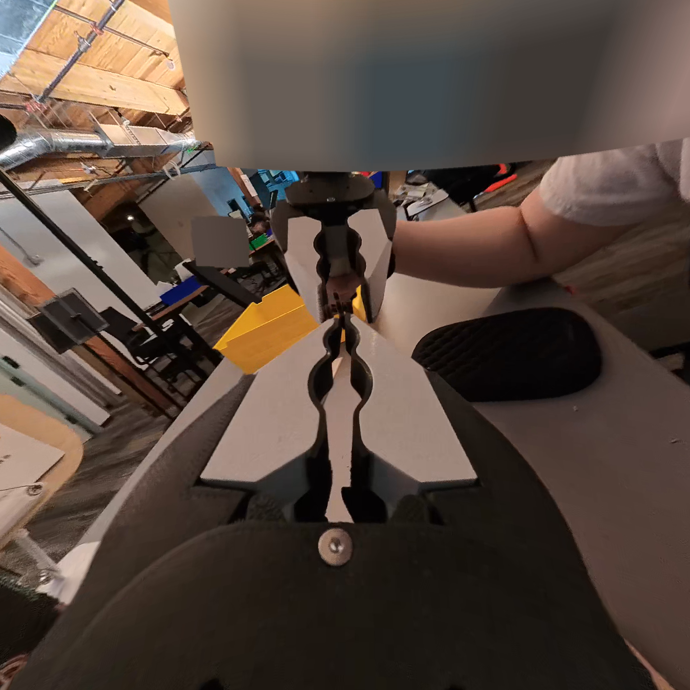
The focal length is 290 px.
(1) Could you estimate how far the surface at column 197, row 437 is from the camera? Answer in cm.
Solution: about 7.4 cm
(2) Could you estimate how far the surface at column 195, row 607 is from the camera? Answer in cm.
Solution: about 4.4 cm
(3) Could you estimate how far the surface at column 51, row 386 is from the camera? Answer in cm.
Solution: about 317.0 cm
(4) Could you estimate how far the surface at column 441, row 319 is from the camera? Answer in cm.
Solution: about 44.3 cm
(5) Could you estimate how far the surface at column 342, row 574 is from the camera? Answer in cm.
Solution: about 4.7 cm
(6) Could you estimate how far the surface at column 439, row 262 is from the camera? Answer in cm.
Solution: about 35.6 cm
